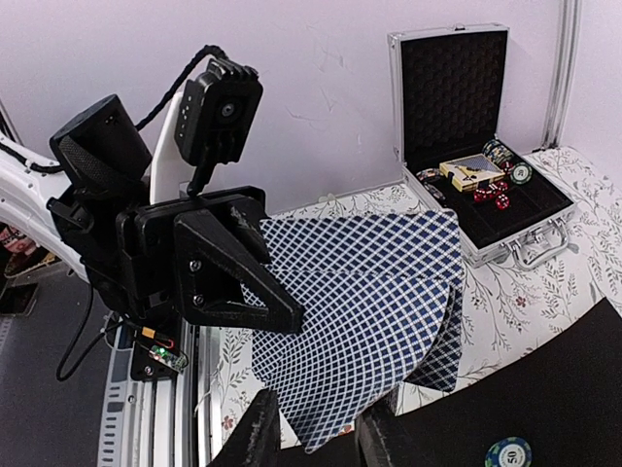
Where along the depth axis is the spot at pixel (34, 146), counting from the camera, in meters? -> 0.428 meters
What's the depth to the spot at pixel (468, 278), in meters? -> 0.378 meters
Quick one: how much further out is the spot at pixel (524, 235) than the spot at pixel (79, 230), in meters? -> 0.134 meters
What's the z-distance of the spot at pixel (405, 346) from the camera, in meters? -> 0.093 meters
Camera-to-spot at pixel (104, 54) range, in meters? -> 0.368 meters
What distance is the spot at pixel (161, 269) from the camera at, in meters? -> 0.169 meters
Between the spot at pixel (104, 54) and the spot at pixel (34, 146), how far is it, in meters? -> 0.225 meters
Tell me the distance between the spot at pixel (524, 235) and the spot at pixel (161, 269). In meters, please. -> 0.412 meters
